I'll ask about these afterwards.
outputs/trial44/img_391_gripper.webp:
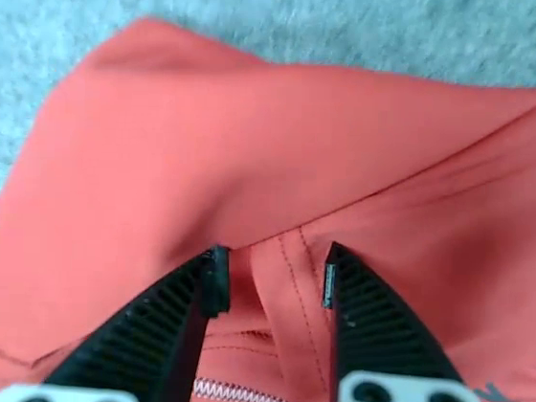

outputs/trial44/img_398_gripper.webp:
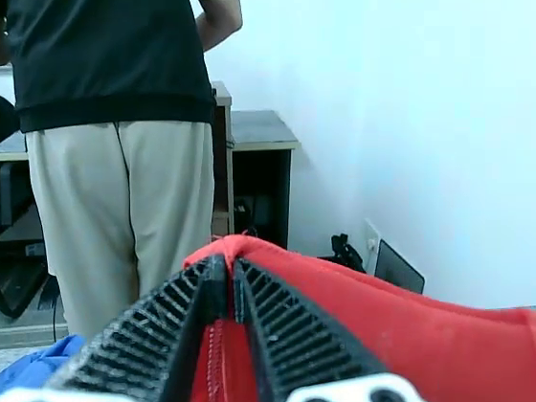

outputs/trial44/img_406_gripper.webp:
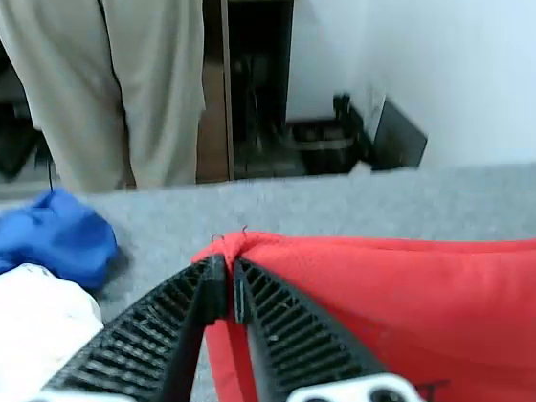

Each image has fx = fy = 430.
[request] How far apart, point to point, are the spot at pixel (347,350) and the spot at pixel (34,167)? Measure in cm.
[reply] 188cm
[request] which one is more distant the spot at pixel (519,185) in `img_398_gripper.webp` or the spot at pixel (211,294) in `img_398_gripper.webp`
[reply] The spot at pixel (519,185) in `img_398_gripper.webp`
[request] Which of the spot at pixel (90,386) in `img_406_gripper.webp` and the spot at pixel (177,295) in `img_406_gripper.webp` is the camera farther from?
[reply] The spot at pixel (177,295) in `img_406_gripper.webp`
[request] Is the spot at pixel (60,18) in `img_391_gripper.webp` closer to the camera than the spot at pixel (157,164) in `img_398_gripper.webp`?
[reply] Yes
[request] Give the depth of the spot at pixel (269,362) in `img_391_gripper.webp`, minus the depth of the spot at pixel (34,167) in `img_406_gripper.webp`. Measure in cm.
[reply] -156cm
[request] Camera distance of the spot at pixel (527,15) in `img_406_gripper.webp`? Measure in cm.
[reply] 72cm
